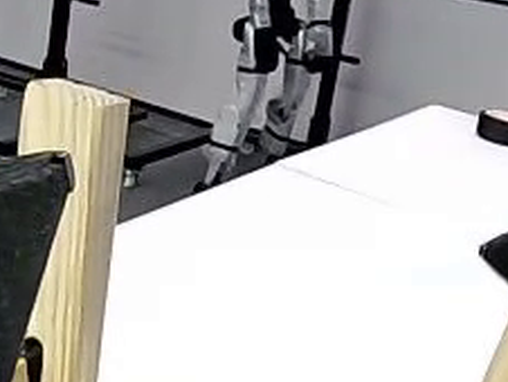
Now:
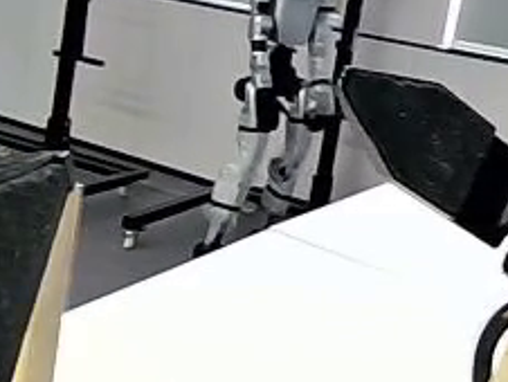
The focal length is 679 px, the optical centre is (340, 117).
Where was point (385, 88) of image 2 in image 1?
moved
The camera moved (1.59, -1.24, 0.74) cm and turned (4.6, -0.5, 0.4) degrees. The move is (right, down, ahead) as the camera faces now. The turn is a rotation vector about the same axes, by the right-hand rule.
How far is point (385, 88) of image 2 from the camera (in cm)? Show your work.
Match in image 1: it moved, so can't triangulate
Depth by eye ≈ 19.9 cm
